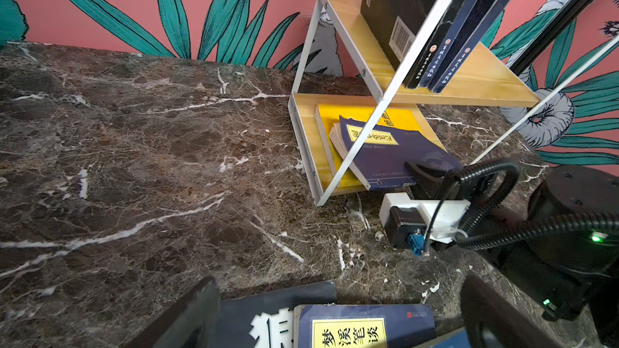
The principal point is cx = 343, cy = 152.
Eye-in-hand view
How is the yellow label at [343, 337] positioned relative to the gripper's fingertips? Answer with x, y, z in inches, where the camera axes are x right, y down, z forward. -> (0.3, 5.5, 6.7)
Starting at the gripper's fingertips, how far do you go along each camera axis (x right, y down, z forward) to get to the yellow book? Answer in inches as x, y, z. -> (4.6, -4.0, 15.3)
